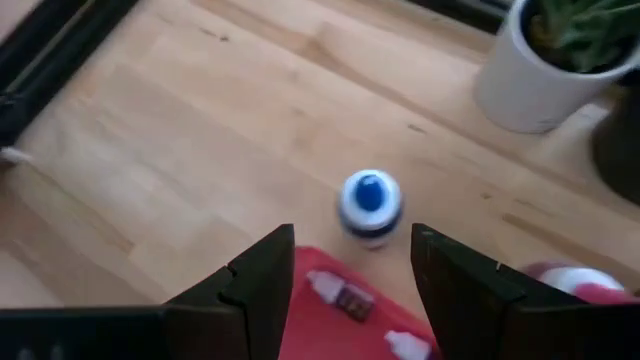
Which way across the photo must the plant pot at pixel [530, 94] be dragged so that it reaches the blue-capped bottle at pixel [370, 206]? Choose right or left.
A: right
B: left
B
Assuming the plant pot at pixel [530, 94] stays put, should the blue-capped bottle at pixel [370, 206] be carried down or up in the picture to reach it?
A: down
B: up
B
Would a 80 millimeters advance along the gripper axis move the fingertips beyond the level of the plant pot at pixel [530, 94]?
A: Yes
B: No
B
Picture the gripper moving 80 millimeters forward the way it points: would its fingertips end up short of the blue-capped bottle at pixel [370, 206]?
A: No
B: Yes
A
